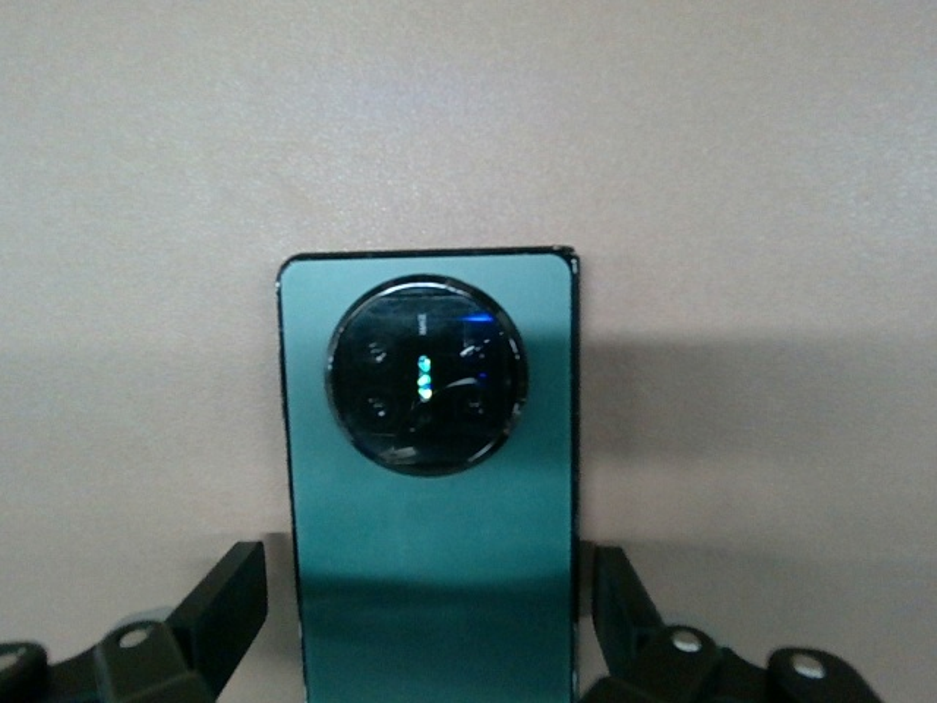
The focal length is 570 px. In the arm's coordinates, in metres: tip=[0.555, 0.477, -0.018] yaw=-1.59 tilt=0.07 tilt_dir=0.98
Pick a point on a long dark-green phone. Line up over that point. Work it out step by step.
Long dark-green phone: at (429, 498)
Where the gripper would land: (434, 560)
Error right in the picture ≈ 0.003 m
Error up in the picture ≈ 0.026 m
Picture right, in the arm's axes = (cos(yaw), sin(yaw)) = (cos(-1.59), sin(-1.59)) = (-0.019, -1.000)
Picture up, in the arm's axes = (-sin(yaw), cos(yaw)) = (1.000, -0.019)
Move = error right · picture right + error up · picture up = 0.003 · (-0.019, -1.000) + 0.026 · (1.000, -0.019) = (0.026, -0.003) m
Target = tip + move = (0.555, 0.477) + (0.026, -0.003) = (0.581, 0.474) m
Distance to move = √(0.026² + (-0.003)²) = 0.026 m
Lined up already (within 0.02 m)? 0.026 ≥ 0.02, so no
